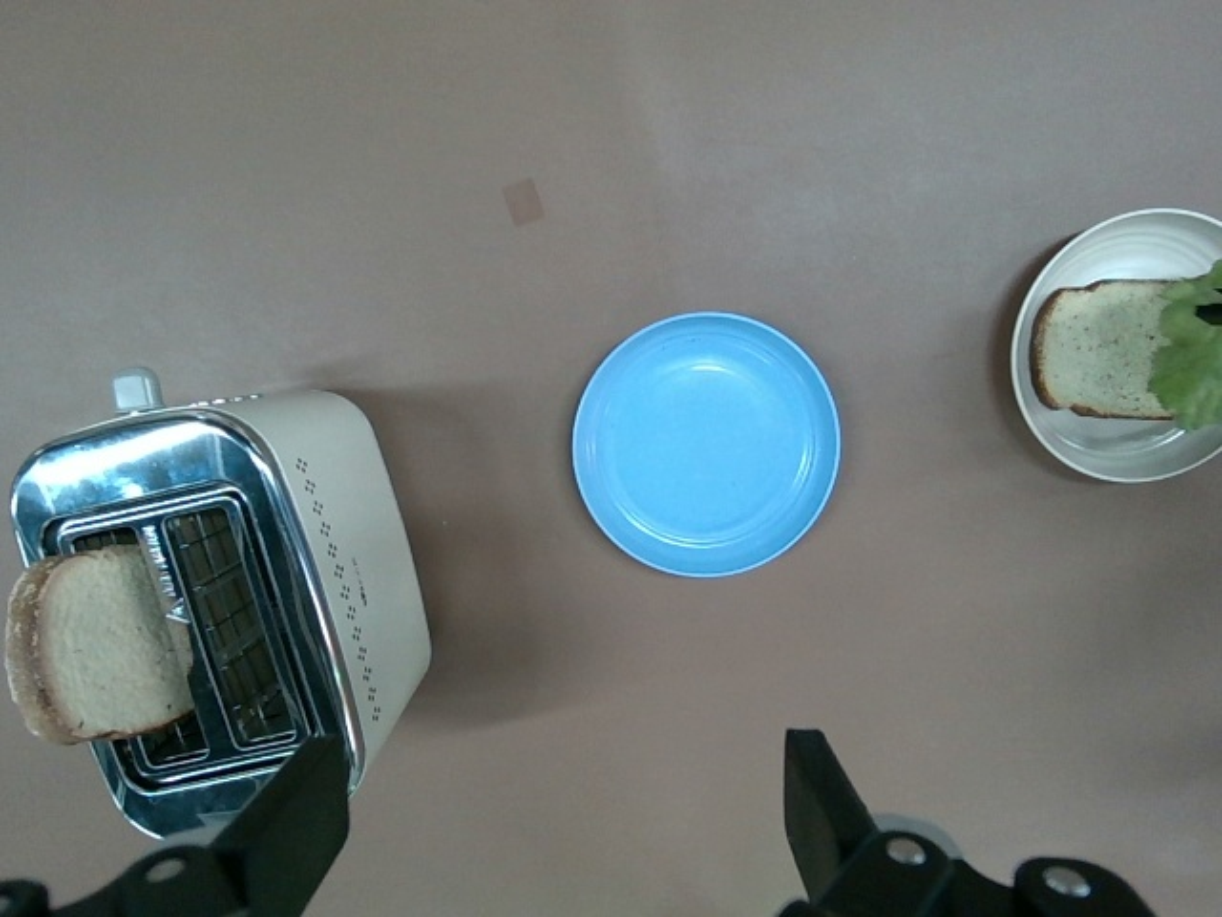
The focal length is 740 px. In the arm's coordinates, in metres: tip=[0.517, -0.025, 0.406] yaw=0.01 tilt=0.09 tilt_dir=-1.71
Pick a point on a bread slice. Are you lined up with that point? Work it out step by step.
Bread slice: at (96, 658)
Where the gripper would land: (610, 454)
Gap right in the image ≈ -0.264 m
Gap up in the image ≈ -0.069 m
Image right, in the arm's axes = (cos(yaw), sin(yaw)) = (cos(0.01), sin(0.01)) = (1.000, 0.010)
Image up, in the arm's axes = (-sin(yaw), cos(yaw)) = (-0.010, 1.000)
Move = gap right × image right + gap up × image up = -0.264 × (1.000, 0.010) + (-0.069) × (-0.010, 1.000) = (-0.263, -0.072) m
Target = tip + move = (0.517, -0.025) + (-0.263, -0.072) = (0.254, -0.097) m
Length of the move = √((-0.263)² + (-0.072)²) = 0.273 m
Lined up (within 0.02 m)? 0.273 ≥ 0.02, so no
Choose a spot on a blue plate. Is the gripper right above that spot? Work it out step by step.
Blue plate: at (707, 430)
Where the gripper would land: (610, 454)
Gap right in the image ≈ 0.073 m
Gap up in the image ≈ 0.017 m
Image right, in the arm's axes = (cos(yaw), sin(yaw)) = (cos(0.01), sin(0.01)) = (1.000, 0.010)
Image up, in the arm's axes = (-sin(yaw), cos(yaw)) = (-0.010, 1.000)
Move = gap right × image right + gap up × image up = 0.073 × (1.000, 0.010) + 0.017 × (-0.010, 1.000) = (0.073, 0.018) m
Target = tip + move = (0.517, -0.025) + (0.073, 0.018) = (0.590, -0.007) m
Length of the move = √(0.073² + 0.018²) = 0.075 m
Lined up (within 0.02 m)? 0.075 ≥ 0.02, so no
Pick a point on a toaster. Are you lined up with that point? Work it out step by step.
Toaster: at (256, 505)
Where the gripper would land: (610, 454)
Gap right in the image ≈ -0.187 m
Gap up in the image ≈ 0.004 m
Image right, in the arm's axes = (cos(yaw), sin(yaw)) = (cos(0.01), sin(0.01)) = (1.000, 0.010)
Image up, in the arm's axes = (-sin(yaw), cos(yaw)) = (-0.010, 1.000)
Move = gap right × image right + gap up × image up = -0.187 × (1.000, 0.010) + 0.004 × (-0.010, 1.000) = (-0.187, 0.002) m
Target = tip + move = (0.517, -0.025) + (-0.187, 0.002) = (0.330, -0.023) m
Length of the move = √((-0.187)² + 0.002²) = 0.187 m
Lined up (within 0.02 m)? 0.187 ≥ 0.02, so no
